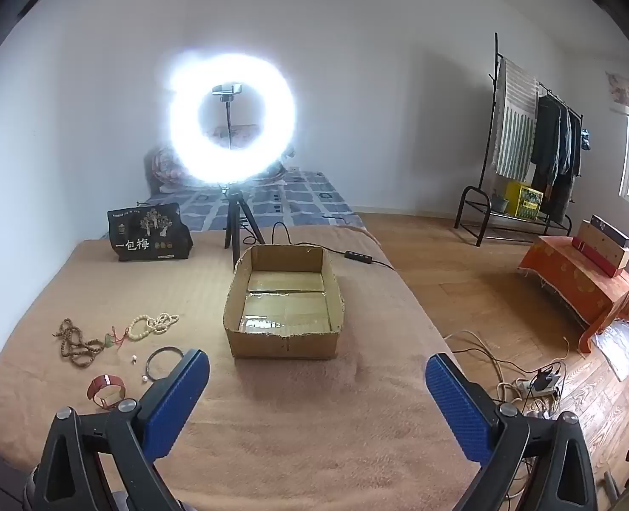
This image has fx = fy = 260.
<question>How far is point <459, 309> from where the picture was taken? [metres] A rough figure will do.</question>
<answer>about 1.01 metres</answer>
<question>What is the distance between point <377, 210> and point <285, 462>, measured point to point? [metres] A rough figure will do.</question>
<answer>about 1.96 metres</answer>
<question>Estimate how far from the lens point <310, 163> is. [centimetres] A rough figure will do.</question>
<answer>about 178 centimetres</answer>
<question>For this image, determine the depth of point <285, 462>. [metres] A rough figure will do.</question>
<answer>about 0.23 metres</answer>
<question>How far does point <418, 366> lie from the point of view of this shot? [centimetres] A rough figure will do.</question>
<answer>about 36 centimetres</answer>
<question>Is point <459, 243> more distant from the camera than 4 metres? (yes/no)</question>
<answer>no</answer>
